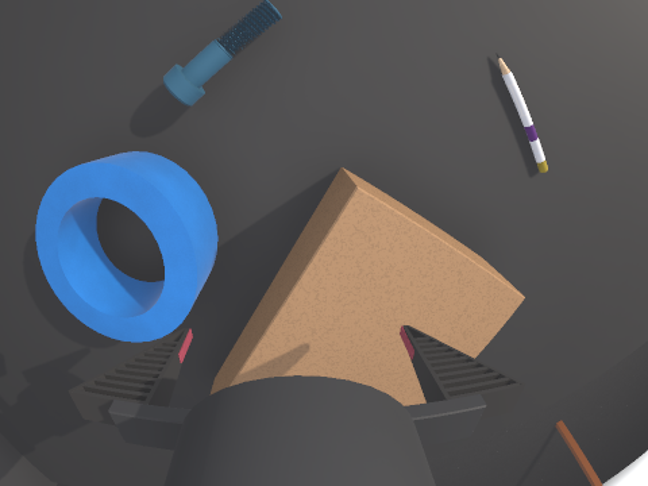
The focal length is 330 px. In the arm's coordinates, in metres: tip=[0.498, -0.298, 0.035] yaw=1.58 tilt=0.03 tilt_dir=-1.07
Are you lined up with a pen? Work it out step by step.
Pen: pixel (524, 116)
Going straight down, the gripper lands at: (296, 299)
Error right in the picture ≈ 0.151 m
Error up in the picture ≈ 0.098 m
Picture right, in the arm's axes = (cos(yaw), sin(yaw)) = (cos(1.58), sin(1.58)) = (-0.009, 1.000)
Picture up, in the arm's axes = (-sin(yaw), cos(yaw)) = (-1.000, -0.009)
Move = error right × picture right + error up × picture up = 0.151 × (-0.009, 1.000) + 0.098 × (-1.000, -0.009) = (-0.099, 0.150) m
New position = tip + move = (0.498, -0.298) + (-0.099, 0.150) = (0.399, -0.148) m
Distance to move = √((-0.099)² + 0.150²) = 0.180 m
Lined up (within 0.02 m)? 0.180 ≥ 0.02, so no
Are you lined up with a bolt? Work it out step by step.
Bolt: pixel (218, 54)
Going straight down, the gripper lands at: (296, 299)
Error right in the picture ≈ -0.042 m
Error up in the picture ≈ 0.122 m
Picture right, in the arm's axes = (cos(yaw), sin(yaw)) = (cos(1.58), sin(1.58)) = (-0.009, 1.000)
Picture up, in the arm's axes = (-sin(yaw), cos(yaw)) = (-1.000, -0.009)
Move = error right × picture right + error up × picture up = -0.042 × (-0.009, 1.000) + 0.122 × (-1.000, -0.009) = (-0.122, -0.043) m
New position = tip + move = (0.498, -0.298) + (-0.122, -0.043) = (0.376, -0.341) m
Distance to move = √((-0.122)² + (-0.043)²) = 0.129 m
Lined up (within 0.02 m)? 0.129 ≥ 0.02, so no
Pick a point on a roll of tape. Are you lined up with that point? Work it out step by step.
Roll of tape: pixel (89, 265)
Going straight down, the gripper lands at: (296, 299)
Error right in the picture ≈ -0.144 m
Error up in the picture ≈ -0.001 m
Picture right, in the arm's axes = (cos(yaw), sin(yaw)) = (cos(1.58), sin(1.58)) = (-0.009, 1.000)
Picture up, in the arm's axes = (-sin(yaw), cos(yaw)) = (-1.000, -0.009)
Move = error right × picture right + error up × picture up = -0.144 × (-0.009, 1.000) + (-0.001) × (-1.000, -0.009) = (0.002, -0.144) m
New position = tip + move = (0.498, -0.298) + (0.002, -0.144) = (0.500, -0.442) m
Distance to move = √(0.002² + (-0.144)²) = 0.144 m
Lined up (within 0.02 m)? 0.144 ≥ 0.02, so no
